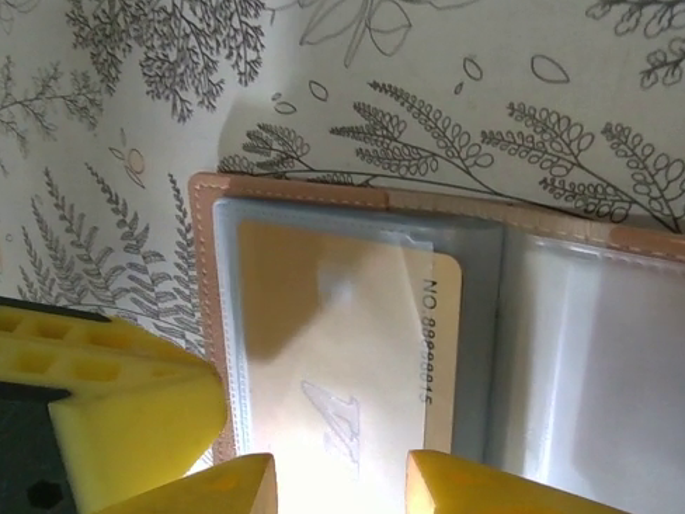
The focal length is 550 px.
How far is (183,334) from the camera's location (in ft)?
0.560

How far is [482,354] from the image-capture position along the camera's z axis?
0.102 meters

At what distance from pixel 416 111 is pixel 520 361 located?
5.2 centimetres

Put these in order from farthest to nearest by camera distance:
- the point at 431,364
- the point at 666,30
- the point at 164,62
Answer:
1. the point at 164,62
2. the point at 431,364
3. the point at 666,30

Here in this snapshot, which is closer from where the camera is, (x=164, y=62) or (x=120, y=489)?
(x=120, y=489)

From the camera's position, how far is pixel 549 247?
0.316 ft

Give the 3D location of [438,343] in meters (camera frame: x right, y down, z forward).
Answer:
(0.017, 0.016, 0.099)

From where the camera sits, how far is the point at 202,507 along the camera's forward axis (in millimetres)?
71

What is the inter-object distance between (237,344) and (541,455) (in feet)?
0.247

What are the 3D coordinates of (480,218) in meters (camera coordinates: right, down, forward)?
(0.026, -0.007, 0.102)

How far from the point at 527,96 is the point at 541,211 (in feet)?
0.065

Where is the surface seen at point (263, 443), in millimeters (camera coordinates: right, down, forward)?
(-21, 49, 142)

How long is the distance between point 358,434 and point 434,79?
74mm

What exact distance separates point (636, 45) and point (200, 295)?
120 mm

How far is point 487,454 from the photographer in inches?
4.31

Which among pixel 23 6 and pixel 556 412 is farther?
pixel 23 6

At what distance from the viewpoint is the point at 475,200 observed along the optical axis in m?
0.103

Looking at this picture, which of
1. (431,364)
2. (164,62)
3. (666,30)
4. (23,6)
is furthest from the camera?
(23,6)

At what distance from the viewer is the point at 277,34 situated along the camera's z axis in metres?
0.120

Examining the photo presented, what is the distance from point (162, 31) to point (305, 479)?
12.0cm

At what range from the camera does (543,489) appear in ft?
0.242

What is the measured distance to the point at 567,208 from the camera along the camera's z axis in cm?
9.4

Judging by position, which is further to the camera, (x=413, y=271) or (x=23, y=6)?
(x=23, y=6)
